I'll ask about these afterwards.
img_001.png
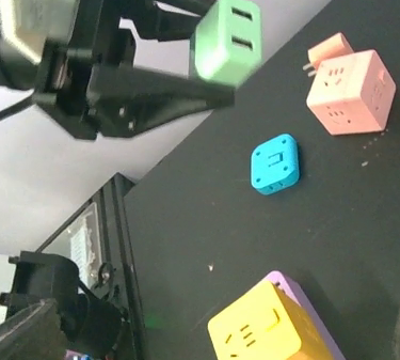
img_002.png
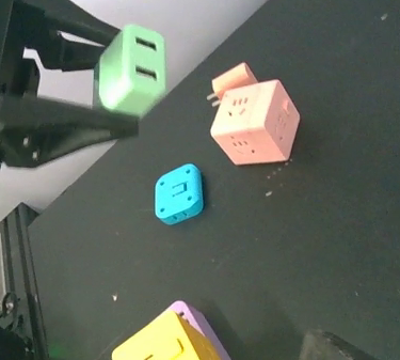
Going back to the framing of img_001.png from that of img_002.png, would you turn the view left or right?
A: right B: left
B
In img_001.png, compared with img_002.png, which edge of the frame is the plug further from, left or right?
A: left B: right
A
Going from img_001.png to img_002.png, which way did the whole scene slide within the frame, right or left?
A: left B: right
A
